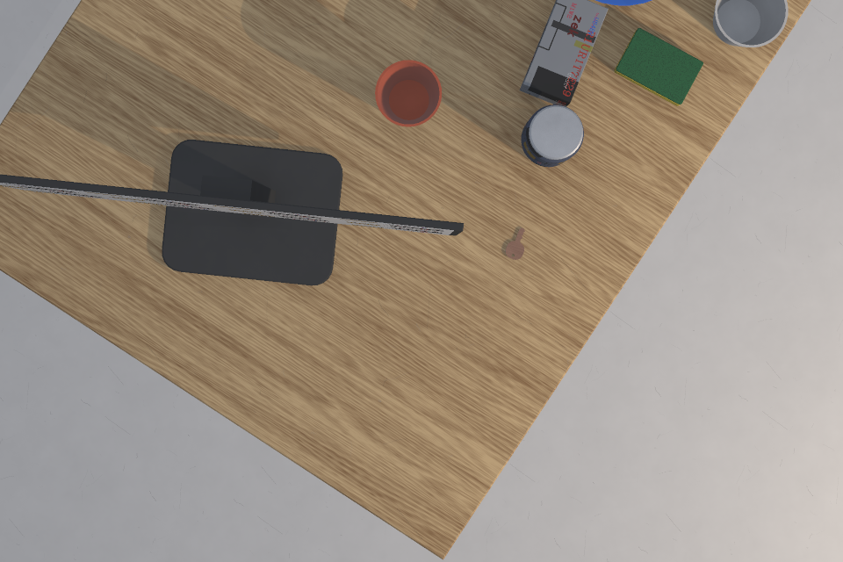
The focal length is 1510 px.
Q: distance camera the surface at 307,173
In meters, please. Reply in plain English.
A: Maybe 1.93 m.
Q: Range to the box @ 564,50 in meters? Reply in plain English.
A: The depth is 1.87 m.
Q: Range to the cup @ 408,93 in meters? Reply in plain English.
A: 1.94 m, roughly.
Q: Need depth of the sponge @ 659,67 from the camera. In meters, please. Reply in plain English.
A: Estimated at 1.92 m.
